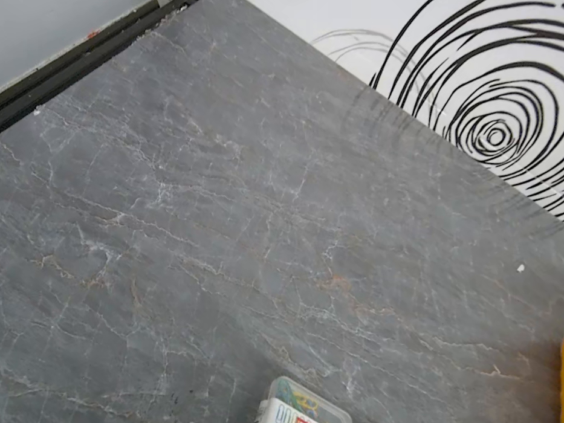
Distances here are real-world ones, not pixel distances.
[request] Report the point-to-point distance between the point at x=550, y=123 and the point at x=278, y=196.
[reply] Measured in 3D, the distance from the point at x=550, y=123 to the point at x=278, y=196 is 374mm.
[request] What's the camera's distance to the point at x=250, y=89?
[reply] Seen from the camera, the point at x=250, y=89 lies at a depth of 427mm.
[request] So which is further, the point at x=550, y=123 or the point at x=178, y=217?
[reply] Of the point at x=550, y=123 and the point at x=178, y=217, the camera is farther from the point at x=550, y=123.
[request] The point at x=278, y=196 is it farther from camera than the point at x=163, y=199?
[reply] Yes
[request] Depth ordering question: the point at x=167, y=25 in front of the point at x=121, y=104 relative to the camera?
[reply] No
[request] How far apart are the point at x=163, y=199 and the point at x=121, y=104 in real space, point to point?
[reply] The distance of the point at x=163, y=199 from the point at x=121, y=104 is about 94mm.
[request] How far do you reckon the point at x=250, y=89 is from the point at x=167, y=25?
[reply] The estimated distance from the point at x=167, y=25 to the point at x=250, y=89 is 105mm.
